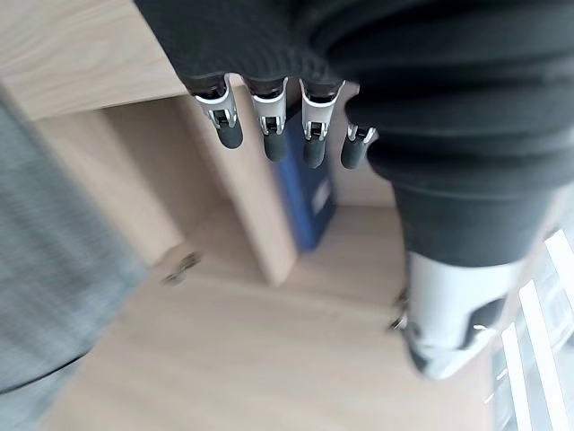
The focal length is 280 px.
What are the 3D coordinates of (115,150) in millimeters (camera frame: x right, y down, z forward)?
(-403, -182, 630)

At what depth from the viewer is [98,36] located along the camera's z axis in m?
0.343

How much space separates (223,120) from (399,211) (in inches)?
4.29

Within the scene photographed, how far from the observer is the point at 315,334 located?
1.693ft

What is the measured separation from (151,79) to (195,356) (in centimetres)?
47.9

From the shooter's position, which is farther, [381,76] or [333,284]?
[333,284]

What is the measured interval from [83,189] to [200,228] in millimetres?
277

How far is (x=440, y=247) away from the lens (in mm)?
67

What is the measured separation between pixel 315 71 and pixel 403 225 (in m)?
0.046

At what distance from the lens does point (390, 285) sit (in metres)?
0.545

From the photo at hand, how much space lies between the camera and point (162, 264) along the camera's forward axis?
736mm

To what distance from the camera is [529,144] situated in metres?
0.050

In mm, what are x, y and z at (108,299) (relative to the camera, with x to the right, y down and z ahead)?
(-473, 173, 713)

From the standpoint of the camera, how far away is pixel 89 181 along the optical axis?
607 millimetres

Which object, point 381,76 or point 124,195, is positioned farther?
point 124,195

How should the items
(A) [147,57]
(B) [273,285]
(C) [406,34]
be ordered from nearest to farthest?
(C) [406,34] < (A) [147,57] < (B) [273,285]

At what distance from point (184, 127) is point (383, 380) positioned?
760 mm

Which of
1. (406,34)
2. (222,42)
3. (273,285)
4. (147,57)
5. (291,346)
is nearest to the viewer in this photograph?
(406,34)

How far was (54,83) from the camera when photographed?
16.91 inches

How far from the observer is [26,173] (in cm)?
54.5

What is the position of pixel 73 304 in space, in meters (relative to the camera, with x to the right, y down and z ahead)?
(-0.507, 0.168, 0.639)

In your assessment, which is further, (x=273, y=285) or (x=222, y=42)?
(x=273, y=285)

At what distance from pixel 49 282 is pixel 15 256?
3.31 inches
